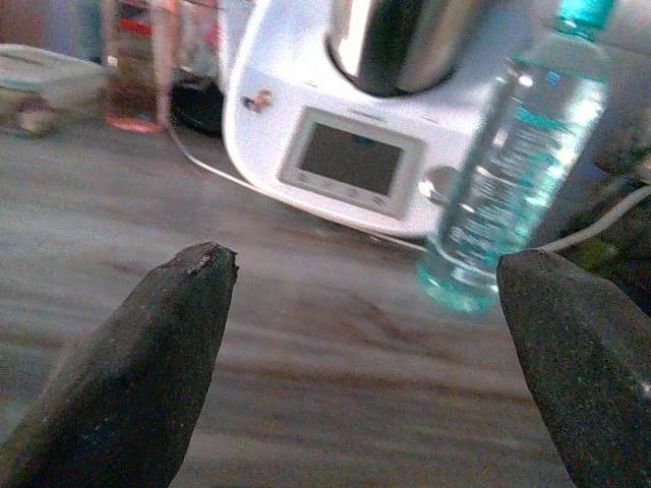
how much further is point (605, 169) than point (494, 191) from the cam
Roughly is fine.
approx. 0.28 m

Find which of point (611, 308) and point (49, 173) lies farther from the camera.
point (49, 173)

what's the real distance point (605, 169) to point (313, 58)
Roughly is fine.
approx. 0.43 m

Say which is nearer to the lens: point (437, 120) or point (401, 442).
point (401, 442)

Check: point (313, 58) nearer than 0.2 m to camera? (yes/no)
no

Point (494, 191) and point (401, 442): distance? Roughly is fine.
approx. 0.18 m

